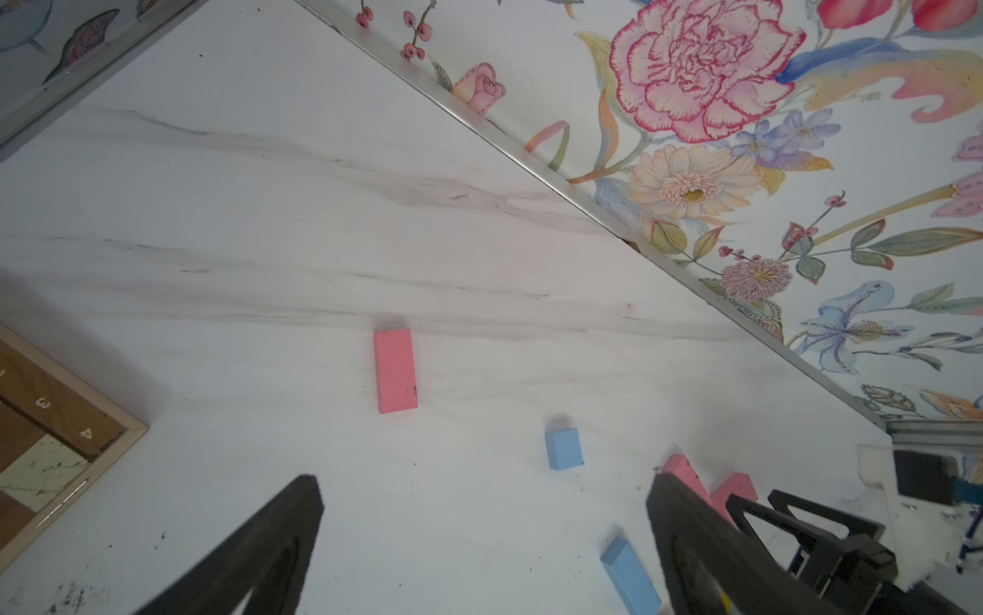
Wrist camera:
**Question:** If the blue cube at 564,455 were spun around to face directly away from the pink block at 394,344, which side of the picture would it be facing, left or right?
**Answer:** Right

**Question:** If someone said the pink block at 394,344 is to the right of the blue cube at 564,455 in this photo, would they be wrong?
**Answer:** Yes

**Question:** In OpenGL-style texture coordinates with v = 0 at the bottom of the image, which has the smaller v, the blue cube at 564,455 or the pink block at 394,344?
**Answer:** The blue cube

